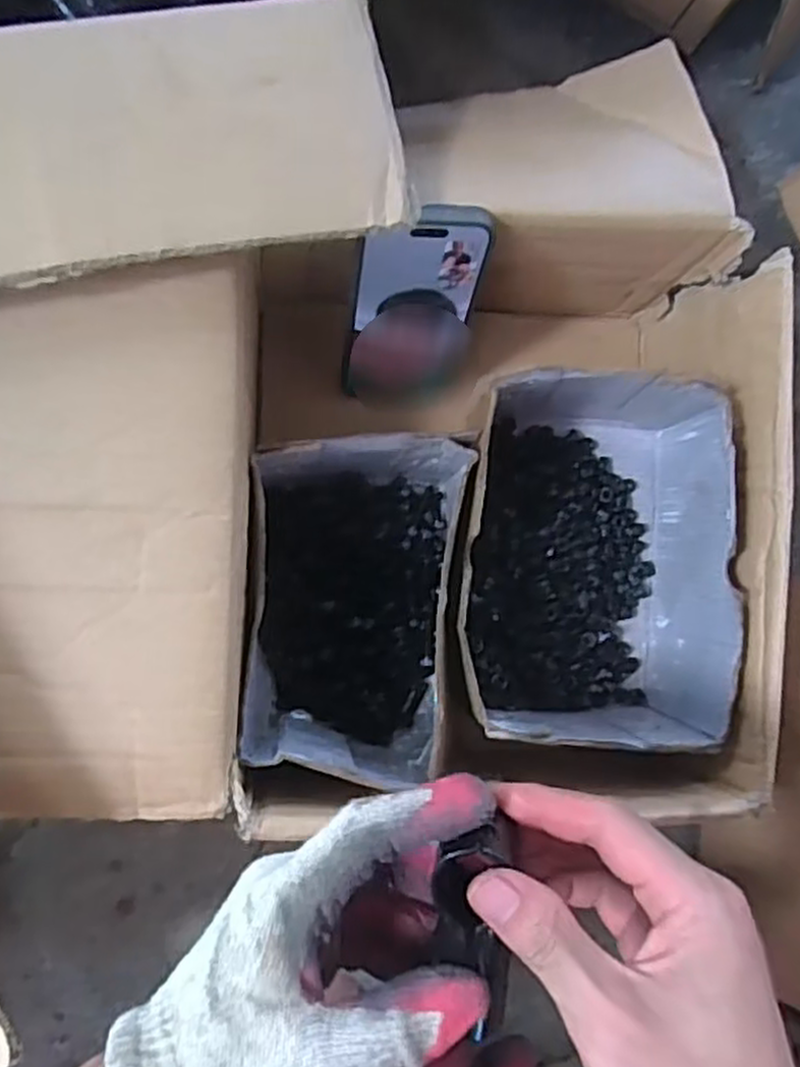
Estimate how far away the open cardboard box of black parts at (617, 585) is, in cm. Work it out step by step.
Edge pixels: (601, 372), (601, 748)
Actual size parallel to the image plane ≈ 23.1 cm
Size in pixels = 748 − 372 = 376 px
Focal length ≈ 780 px
Distance = focal length × actual size ÷ size in pixels = 780 × 23.1 ÷ 376 = 47.9 cm
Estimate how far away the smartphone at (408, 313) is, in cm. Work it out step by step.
Edge pixels: (434, 205), (403, 398)
Actual size parallel to the image plane ≈ 11.4 cm
Size in pixels = √((434 − 403)² + (398 − 205)²) = 195 px
Distance = focal length × actual size ÷ size in pixels = 780 × 11.4 ÷ 195 = 45.6 cm
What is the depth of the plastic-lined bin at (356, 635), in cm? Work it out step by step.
Edge pixels: (367, 435), (326, 776)
Actual size parallel to the image plane ≈ 20.4 cm
Size in pixels = √((367 − 326)² + (776 − 435)²) = 343 px
Distance = focal length × actual size ÷ size in pixels = 780 × 20.4 ÷ 343 = 46.4 cm
